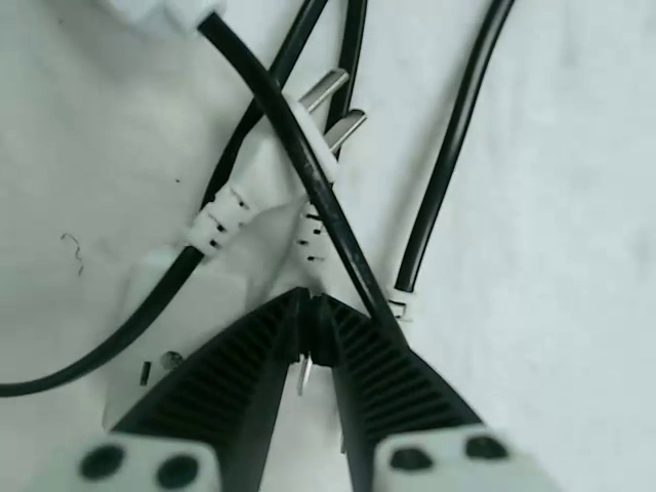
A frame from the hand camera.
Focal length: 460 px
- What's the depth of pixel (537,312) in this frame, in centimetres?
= 13.4
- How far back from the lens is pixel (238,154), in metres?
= 0.113
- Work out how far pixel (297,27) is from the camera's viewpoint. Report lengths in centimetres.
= 11.4
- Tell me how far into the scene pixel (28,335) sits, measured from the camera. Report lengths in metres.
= 0.130
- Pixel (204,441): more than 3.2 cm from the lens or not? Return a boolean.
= true
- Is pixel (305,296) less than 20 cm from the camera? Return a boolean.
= true
